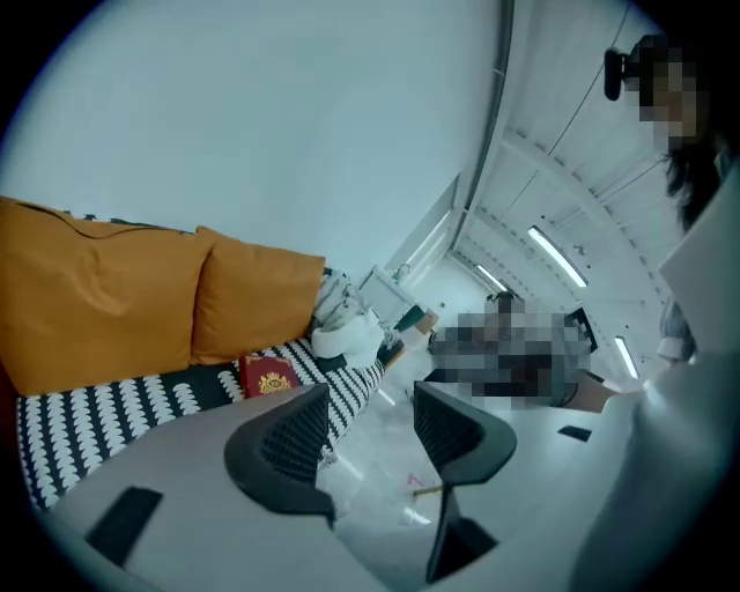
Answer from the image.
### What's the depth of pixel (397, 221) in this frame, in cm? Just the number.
130.7

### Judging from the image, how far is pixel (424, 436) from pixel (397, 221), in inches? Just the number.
56.0

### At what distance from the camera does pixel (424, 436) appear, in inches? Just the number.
3.0

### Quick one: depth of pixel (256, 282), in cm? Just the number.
43.9

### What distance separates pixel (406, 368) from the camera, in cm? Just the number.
223.5

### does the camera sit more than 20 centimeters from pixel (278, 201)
yes

